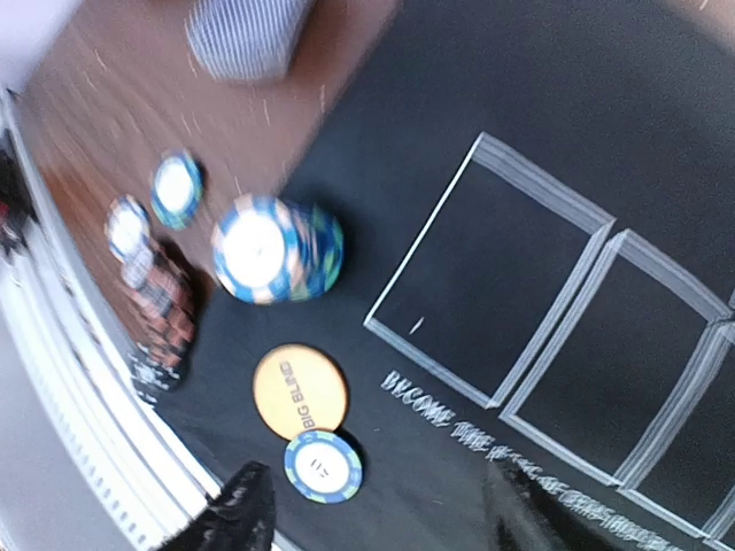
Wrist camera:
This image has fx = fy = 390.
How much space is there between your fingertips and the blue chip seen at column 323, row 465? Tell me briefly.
Something like 92 mm.

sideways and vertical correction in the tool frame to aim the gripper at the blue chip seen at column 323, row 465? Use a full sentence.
The gripper should go 26 mm to the left and 67 mm down.

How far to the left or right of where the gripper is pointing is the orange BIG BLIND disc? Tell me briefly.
Maybe 37 mm to the left.

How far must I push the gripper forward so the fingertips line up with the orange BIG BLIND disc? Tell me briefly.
Roughly 80 mm.

